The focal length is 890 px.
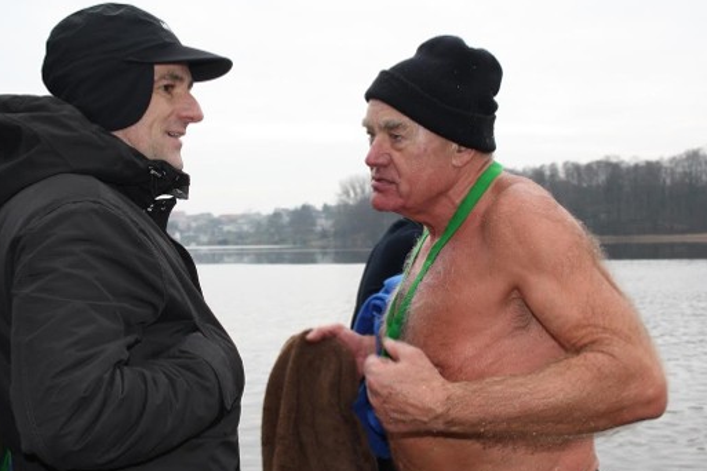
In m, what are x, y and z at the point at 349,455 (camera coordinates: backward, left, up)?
(-3.37, 0.02, -0.83)

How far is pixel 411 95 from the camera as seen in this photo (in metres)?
2.99

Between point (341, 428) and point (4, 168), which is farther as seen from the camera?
point (341, 428)

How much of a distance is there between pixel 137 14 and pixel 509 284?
135cm

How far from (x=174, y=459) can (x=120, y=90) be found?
103 cm

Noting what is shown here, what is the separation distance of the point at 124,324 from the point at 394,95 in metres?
1.32

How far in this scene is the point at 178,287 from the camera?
2.32 metres

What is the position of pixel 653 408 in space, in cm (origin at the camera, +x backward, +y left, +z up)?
(-245, -82, -47)

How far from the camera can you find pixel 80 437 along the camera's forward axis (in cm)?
199

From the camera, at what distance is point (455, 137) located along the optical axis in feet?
9.75

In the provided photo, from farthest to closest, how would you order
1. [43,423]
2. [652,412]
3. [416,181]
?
[416,181], [652,412], [43,423]

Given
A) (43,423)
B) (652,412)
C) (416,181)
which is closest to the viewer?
(43,423)

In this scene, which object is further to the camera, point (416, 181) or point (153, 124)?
point (416, 181)

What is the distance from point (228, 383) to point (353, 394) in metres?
1.17

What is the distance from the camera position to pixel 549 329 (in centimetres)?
258

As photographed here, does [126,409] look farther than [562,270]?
No

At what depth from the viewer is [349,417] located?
11.1ft

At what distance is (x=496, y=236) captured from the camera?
274cm

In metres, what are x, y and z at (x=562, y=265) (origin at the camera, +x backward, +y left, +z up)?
(-2.54, -0.59, -0.08)

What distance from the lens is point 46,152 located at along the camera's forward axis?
2.30 meters

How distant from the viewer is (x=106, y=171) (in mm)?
2348

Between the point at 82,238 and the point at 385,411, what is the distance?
98 centimetres

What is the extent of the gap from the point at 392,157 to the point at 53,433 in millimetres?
1518
